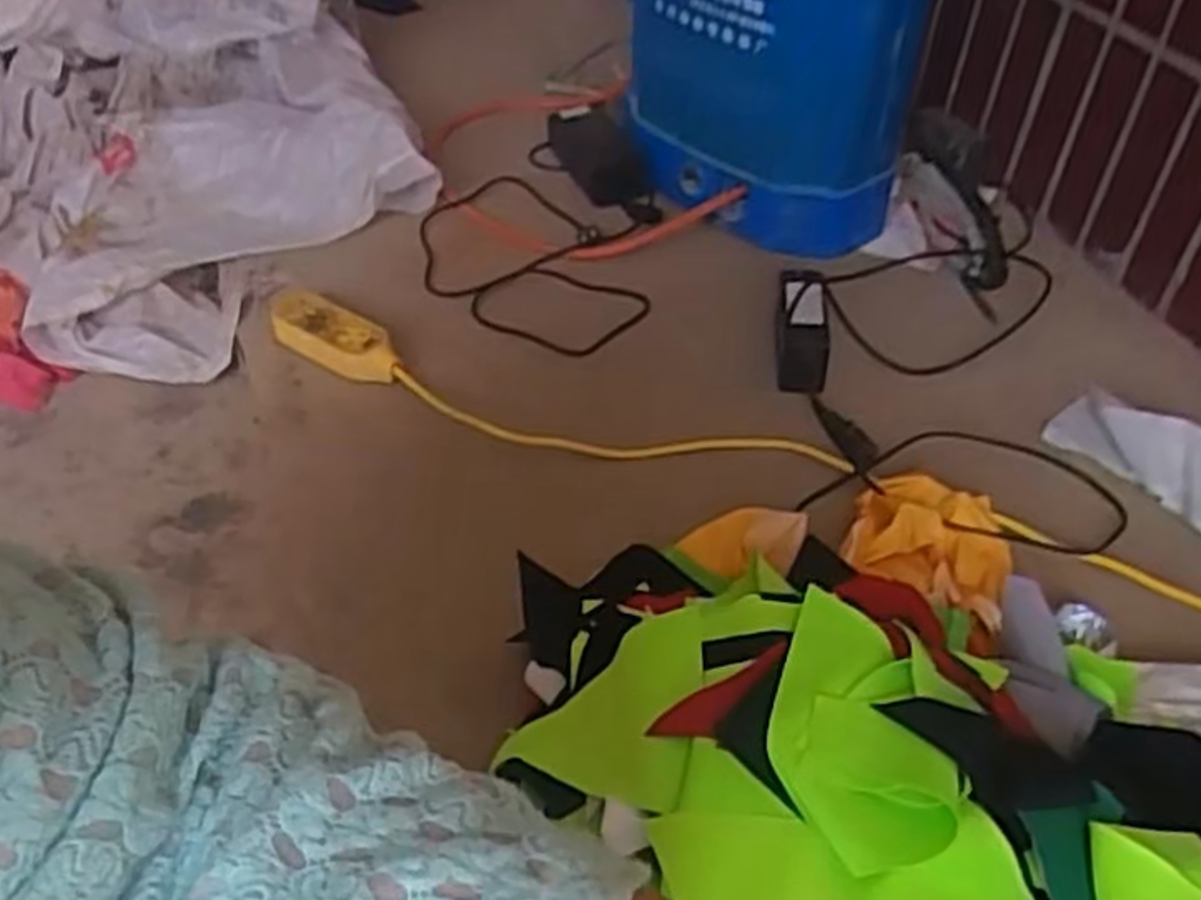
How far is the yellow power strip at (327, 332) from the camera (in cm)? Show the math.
Edge pixels: (271, 303), (399, 367)
True size: about 15.1 cm
Size in the image = sqrt((399 - 271)^2 + (367 - 303)^2) = 143 px
Focal length: about 1100 px
Distance = focal length * true size / size in the image = 1100 * 15.1 / 143 = 116.2 cm
